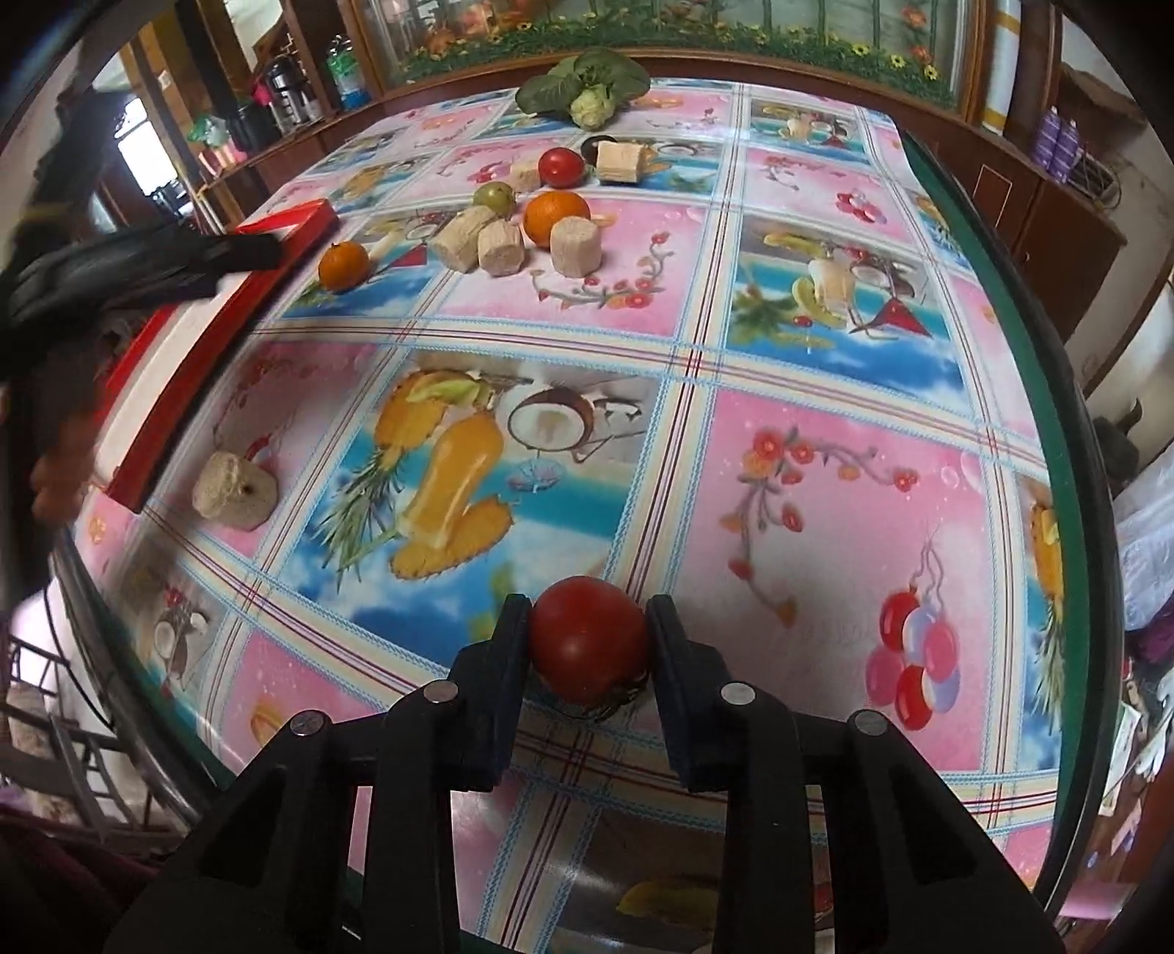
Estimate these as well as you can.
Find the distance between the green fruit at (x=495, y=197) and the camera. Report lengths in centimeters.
Estimated at 23.7 centimetres.

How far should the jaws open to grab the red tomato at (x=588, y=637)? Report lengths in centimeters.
Around 2.8 centimetres across.

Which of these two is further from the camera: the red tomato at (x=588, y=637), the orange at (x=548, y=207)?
The orange is further away.

